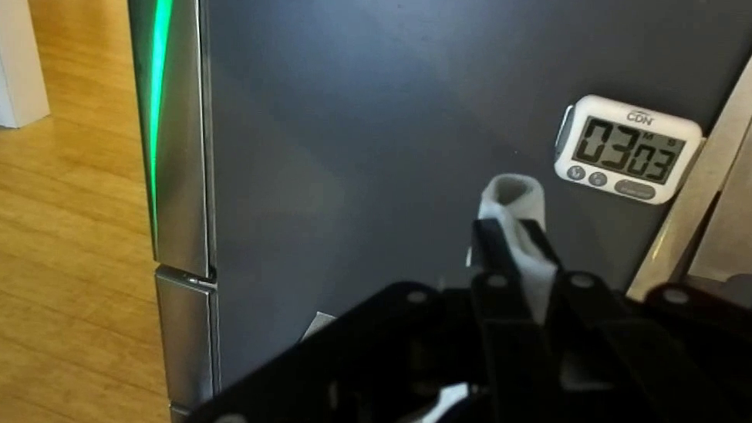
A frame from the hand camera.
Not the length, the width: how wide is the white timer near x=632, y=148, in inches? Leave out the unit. 3.3
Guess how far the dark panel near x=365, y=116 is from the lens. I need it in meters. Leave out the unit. 0.444
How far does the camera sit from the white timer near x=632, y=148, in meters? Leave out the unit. 0.372
